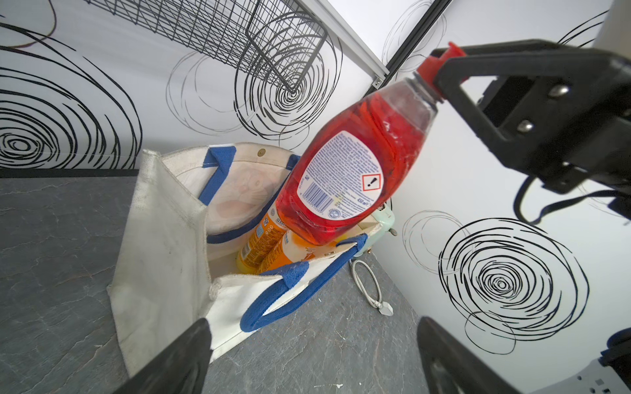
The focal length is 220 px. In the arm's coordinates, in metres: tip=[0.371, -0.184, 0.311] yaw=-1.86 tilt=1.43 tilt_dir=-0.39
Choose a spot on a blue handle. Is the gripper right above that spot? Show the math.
Blue handle: at (253, 320)
Spot straight below the gripper: below the picture
Error right in the picture: about 0.022 m
Error up in the picture: about 0.064 m
Picture right, in the arm's axes = (cos(yaw), sin(yaw)) = (cos(-1.86), sin(-1.86)) = (-0.285, -0.958)
Picture up, in the arm's axes = (-sin(yaw), cos(yaw)) = (0.958, -0.285)
Move = error right * picture right + error up * picture up = 0.022 * (-0.285, -0.958) + 0.064 * (0.958, -0.285) = (0.055, -0.039) m
Goal = tip + move = (0.371, -0.184) + (0.055, -0.039) = (0.426, -0.223) m
Length of the move = sqrt(0.055^2 + (-0.039)^2) = 0.067 m
Lined up (within 0.02 m)? 0.067 >= 0.02, so no
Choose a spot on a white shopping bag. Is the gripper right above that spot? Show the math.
White shopping bag: at (207, 190)
Spot straight below the gripper: below the picture
Error right in the picture: about -0.077 m
Error up in the picture: about 0.184 m
Picture right, in the arm's axes = (cos(yaw), sin(yaw)) = (cos(-1.86), sin(-1.86)) = (-0.285, -0.958)
Picture up, in the arm's axes = (-sin(yaw), cos(yaw)) = (0.958, -0.285)
Move = error right * picture right + error up * picture up = -0.077 * (-0.285, -0.958) + 0.184 * (0.958, -0.285) = (0.198, 0.021) m
Goal = tip + move = (0.371, -0.184) + (0.198, 0.021) = (0.569, -0.163) m
Length of the move = sqrt(0.198^2 + 0.021^2) = 0.199 m
Lined up (within 0.02 m)? 0.199 >= 0.02, so no
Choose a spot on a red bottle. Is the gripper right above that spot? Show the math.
Red bottle: at (358, 159)
Spot straight below the gripper: below the picture
Error right in the picture: about 0.021 m
Error up in the picture: about 0.113 m
Picture right, in the arm's axes = (cos(yaw), sin(yaw)) = (cos(-1.86), sin(-1.86)) = (-0.285, -0.958)
Picture up, in the arm's axes = (-sin(yaw), cos(yaw)) = (0.958, -0.285)
Move = error right * picture right + error up * picture up = 0.021 * (-0.285, -0.958) + 0.113 * (0.958, -0.285) = (0.102, -0.052) m
Goal = tip + move = (0.371, -0.184) + (0.102, -0.052) = (0.473, -0.236) m
Length of the move = sqrt(0.102^2 + (-0.052)^2) = 0.114 m
Lined up (within 0.02 m)? 0.114 >= 0.02, so no
